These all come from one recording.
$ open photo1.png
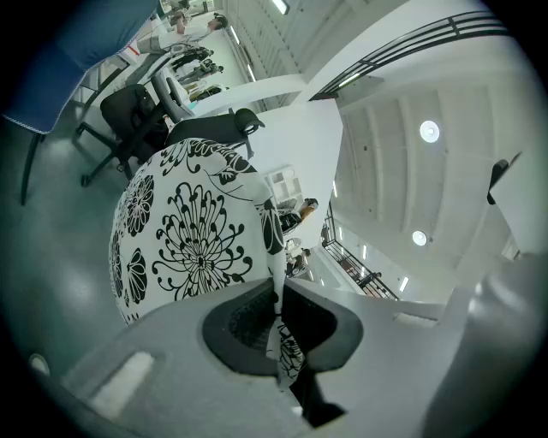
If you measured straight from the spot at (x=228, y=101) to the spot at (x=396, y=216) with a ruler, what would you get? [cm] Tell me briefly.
It's about 641 cm.
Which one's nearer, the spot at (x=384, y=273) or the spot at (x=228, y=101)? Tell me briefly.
The nearer one is the spot at (x=228, y=101).
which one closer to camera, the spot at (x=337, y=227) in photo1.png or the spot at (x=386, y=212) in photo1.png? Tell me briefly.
The spot at (x=386, y=212) in photo1.png is in front.
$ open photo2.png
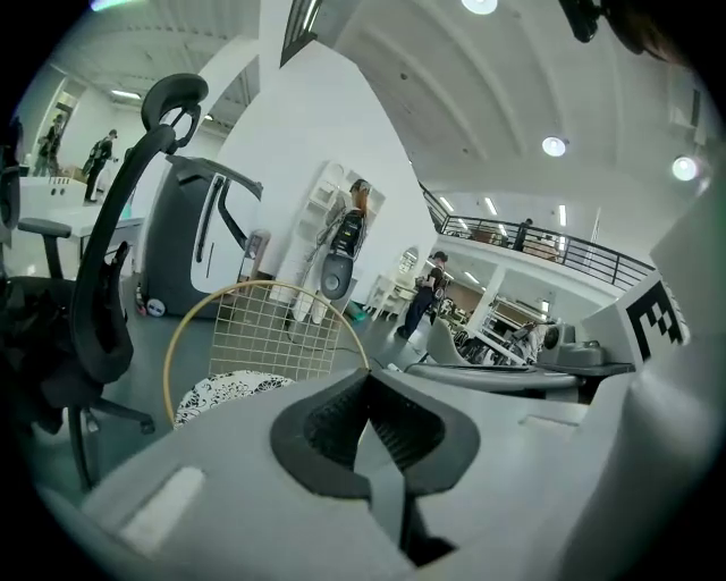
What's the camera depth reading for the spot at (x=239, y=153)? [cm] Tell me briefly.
It's roughly 142 cm from the lens.
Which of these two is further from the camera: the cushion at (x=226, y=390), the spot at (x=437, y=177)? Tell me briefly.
That would be the spot at (x=437, y=177).
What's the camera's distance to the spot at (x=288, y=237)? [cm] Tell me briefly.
207 cm from the camera.
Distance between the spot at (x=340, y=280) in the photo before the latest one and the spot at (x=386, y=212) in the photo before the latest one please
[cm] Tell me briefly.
approx 349 cm
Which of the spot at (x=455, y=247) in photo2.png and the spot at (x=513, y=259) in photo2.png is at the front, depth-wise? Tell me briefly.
It's the spot at (x=513, y=259) in photo2.png.
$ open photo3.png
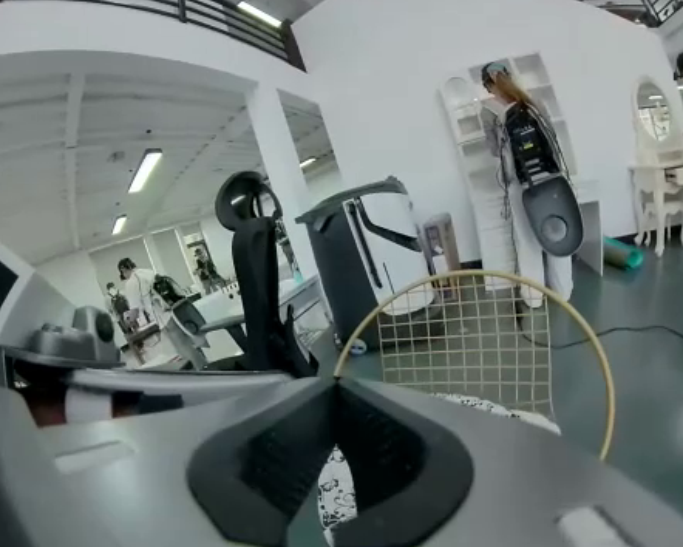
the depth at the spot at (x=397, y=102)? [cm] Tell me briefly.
Its depth is about 192 cm.
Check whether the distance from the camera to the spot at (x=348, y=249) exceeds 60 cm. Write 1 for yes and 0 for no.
1
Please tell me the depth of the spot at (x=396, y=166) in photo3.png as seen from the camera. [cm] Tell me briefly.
218 cm.
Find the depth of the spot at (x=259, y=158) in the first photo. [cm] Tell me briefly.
259 cm.
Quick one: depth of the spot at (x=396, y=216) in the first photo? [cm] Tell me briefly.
Depth: 414 cm.
